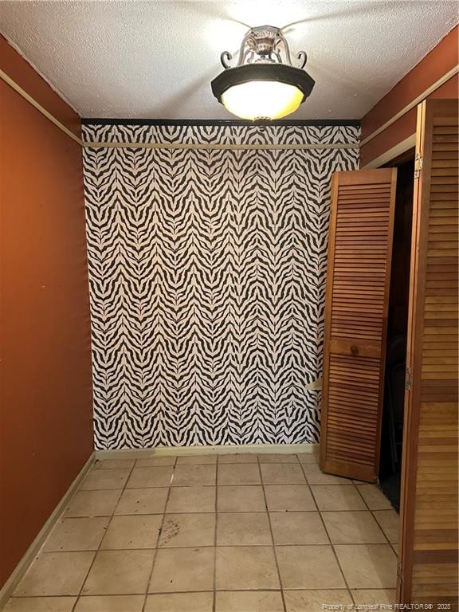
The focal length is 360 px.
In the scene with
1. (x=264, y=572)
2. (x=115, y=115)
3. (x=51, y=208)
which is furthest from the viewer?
(x=115, y=115)

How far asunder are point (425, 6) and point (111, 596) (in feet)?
9.43

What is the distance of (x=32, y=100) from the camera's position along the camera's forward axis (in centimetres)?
188

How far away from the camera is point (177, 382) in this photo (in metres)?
2.81

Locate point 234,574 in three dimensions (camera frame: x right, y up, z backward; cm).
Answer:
(2, -129, -174)

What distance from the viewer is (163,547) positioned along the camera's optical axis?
75.5 inches

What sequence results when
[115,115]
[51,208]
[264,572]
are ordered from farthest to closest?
[115,115], [51,208], [264,572]

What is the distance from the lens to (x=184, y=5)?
4.80ft

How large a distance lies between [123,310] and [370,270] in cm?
177

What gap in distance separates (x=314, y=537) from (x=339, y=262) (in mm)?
1640

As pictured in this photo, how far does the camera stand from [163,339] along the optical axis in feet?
9.10

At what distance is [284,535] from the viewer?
6.57 feet

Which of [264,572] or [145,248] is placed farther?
[145,248]

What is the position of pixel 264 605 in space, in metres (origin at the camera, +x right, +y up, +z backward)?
(0.15, -1.31, -1.59)

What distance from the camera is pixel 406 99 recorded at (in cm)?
204

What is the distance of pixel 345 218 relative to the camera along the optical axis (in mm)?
2379

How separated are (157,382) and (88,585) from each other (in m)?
1.32

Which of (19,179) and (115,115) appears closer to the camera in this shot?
(19,179)

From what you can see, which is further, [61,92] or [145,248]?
[145,248]

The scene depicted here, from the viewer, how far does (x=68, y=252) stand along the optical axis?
2.35 m

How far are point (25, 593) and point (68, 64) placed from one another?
8.47ft

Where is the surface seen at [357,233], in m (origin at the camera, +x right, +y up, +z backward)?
(0.83, 0.47, -2.36)

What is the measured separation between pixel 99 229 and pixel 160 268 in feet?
1.71
